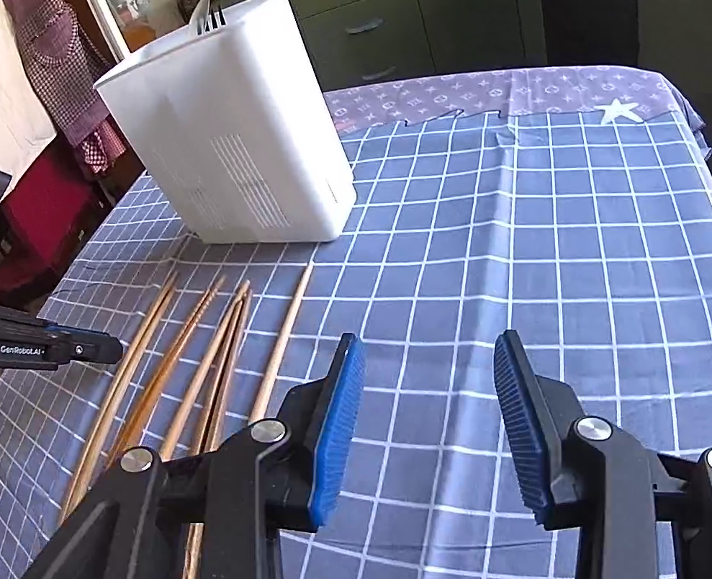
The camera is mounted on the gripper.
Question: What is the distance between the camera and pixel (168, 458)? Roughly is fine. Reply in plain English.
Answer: From the look of it, pixel (168, 458) is 0.23 m from the camera.

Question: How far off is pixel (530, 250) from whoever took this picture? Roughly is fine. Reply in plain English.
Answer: From the lens, pixel (530, 250) is about 0.24 m away.

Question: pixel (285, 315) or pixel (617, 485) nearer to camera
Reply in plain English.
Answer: Comparing how far pixel (285, 315) and pixel (617, 485) are from the camera, the nearer is pixel (617, 485).

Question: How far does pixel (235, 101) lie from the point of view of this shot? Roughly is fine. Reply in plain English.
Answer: The camera sees pixel (235, 101) at a depth of 0.22 m.

